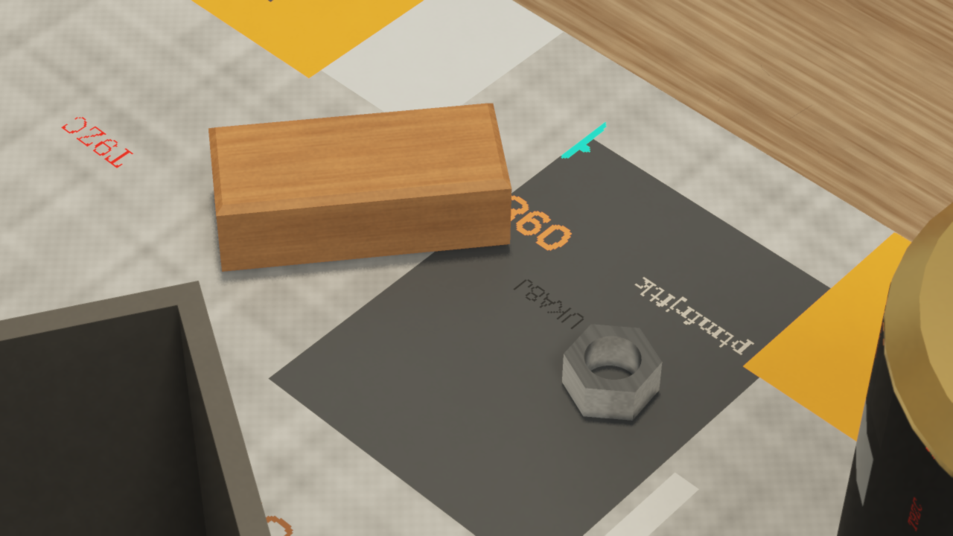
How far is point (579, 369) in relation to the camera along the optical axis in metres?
0.425

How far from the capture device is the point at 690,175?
0.473 metres

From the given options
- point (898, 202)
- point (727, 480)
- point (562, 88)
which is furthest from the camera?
point (898, 202)

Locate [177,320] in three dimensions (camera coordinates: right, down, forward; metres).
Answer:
(-0.046, 0.008, 0.348)

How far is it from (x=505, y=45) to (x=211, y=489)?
17.5cm

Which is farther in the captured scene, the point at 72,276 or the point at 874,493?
the point at 72,276

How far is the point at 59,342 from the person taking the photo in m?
0.344

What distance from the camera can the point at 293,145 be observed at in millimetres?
451

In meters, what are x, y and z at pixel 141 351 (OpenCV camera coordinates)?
(-0.052, 0.013, 0.351)

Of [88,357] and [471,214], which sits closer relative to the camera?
[88,357]

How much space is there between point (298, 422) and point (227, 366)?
0.020 m

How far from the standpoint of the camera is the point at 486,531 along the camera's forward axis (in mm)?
410

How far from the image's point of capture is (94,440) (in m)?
0.362

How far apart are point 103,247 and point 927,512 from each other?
0.213m

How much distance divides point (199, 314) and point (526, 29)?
0.586 ft

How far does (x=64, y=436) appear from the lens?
360 mm

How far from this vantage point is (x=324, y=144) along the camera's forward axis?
45.1 cm

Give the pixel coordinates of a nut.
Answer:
(615, 353)
